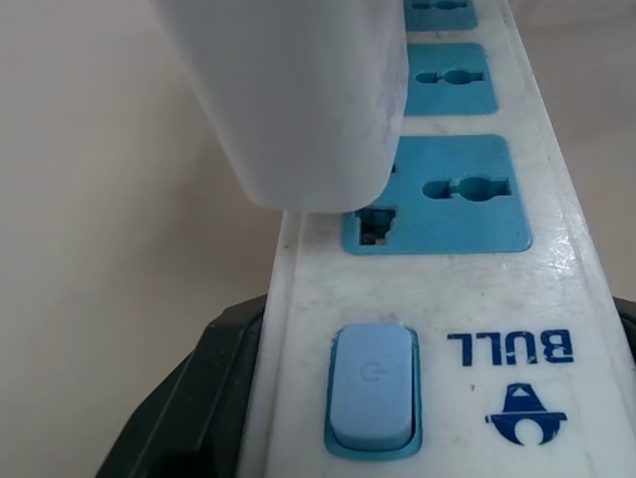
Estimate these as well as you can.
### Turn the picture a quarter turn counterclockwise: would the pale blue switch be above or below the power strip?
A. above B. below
B

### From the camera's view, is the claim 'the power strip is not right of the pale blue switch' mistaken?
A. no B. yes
B

